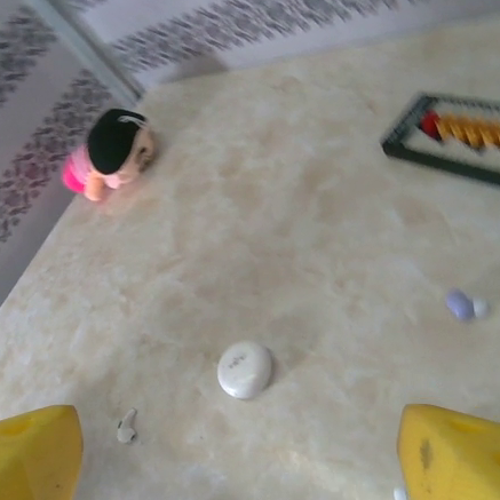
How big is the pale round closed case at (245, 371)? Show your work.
Physical size: about 4.8 cm
Opposite edges: (245, 341), (245, 399)
Size in pixels = 399 - 341 = 58 px
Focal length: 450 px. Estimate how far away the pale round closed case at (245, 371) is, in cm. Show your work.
Depth = focal length * physical size / size in pixels = 450 * 4.8 / 58 = 37.2 cm
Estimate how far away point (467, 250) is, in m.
0.342
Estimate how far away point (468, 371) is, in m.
0.298
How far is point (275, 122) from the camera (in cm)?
57.5
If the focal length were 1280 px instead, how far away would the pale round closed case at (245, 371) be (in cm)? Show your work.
Depth = focal length * physical size / size in pixels = 1280 * 4.8 / 58 = 105.9 cm
